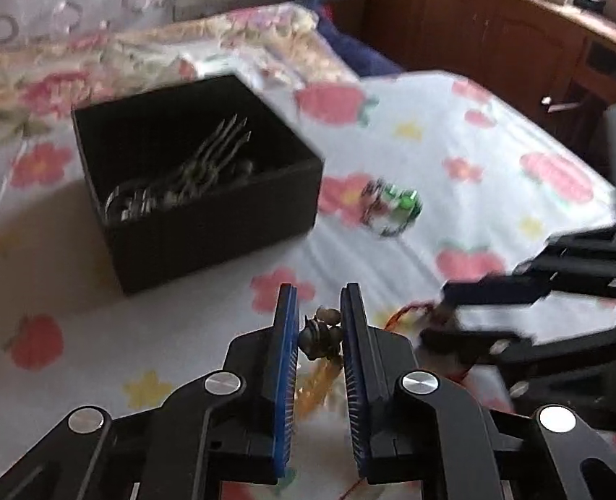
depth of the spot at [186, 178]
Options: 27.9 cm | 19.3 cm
27.9 cm
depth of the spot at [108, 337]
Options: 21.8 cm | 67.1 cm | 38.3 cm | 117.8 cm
21.8 cm
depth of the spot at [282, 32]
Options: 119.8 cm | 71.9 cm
119.8 cm
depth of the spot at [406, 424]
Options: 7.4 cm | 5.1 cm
7.4 cm
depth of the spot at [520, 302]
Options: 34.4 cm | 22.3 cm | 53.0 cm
22.3 cm
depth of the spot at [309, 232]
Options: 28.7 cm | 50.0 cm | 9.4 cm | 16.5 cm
28.7 cm
